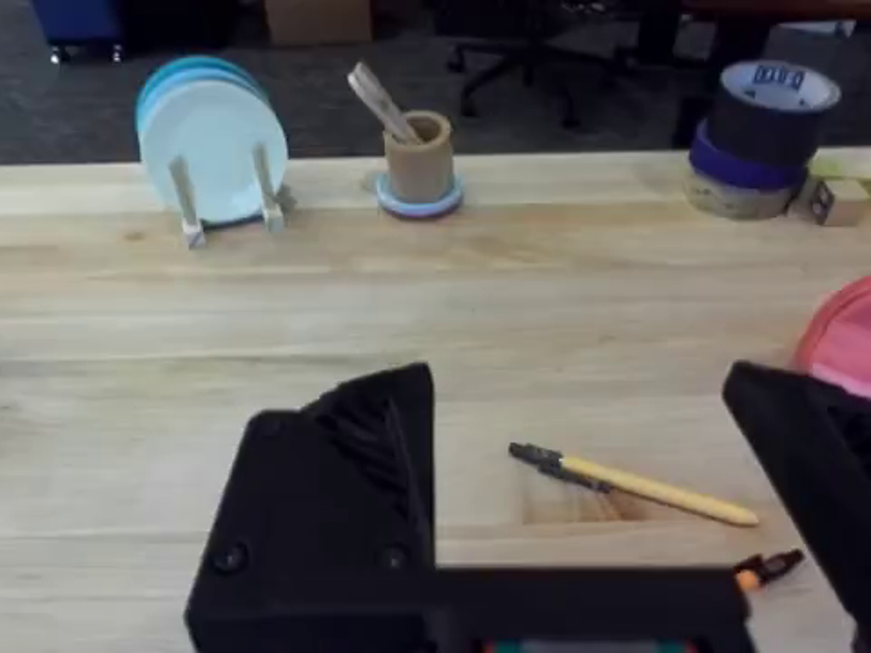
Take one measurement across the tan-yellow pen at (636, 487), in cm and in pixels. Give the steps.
Real size ~ 14.5 cm
Edges: (509, 452), (757, 522)
Size in pixels = sqrt((757 - 509)**2 + (522 - 452)**2) = 258 px
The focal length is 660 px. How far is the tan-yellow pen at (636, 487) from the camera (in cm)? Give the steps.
Depth = focal length * real size / size in pixels = 660 * 14.5 / 258 = 37.1 cm
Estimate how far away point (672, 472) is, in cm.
40.5
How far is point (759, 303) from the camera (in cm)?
50.7
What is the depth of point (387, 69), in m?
2.880
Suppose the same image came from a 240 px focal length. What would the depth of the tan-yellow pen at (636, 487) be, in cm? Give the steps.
Depth = focal length * real size / size in pixels = 240 * 14.5 / 258 = 13.5 cm
